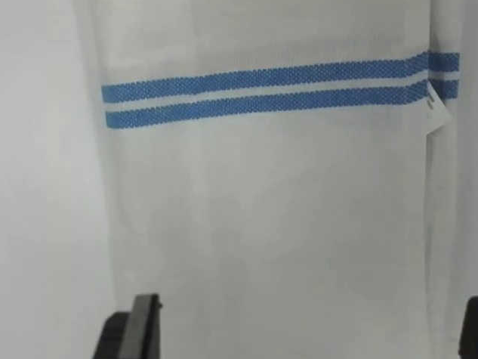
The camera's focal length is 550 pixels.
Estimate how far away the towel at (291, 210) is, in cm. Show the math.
Real size ≈ 20.4 cm
Edge pixels: (109, 210), (436, 210)
Size in the image = 436 - 109 = 327 px
Depth = focal length * real size / size in the image = 550 * 20.4 / 327 = 34.3 cm
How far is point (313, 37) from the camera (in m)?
0.314
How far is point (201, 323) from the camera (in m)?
0.378
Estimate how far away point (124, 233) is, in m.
0.368
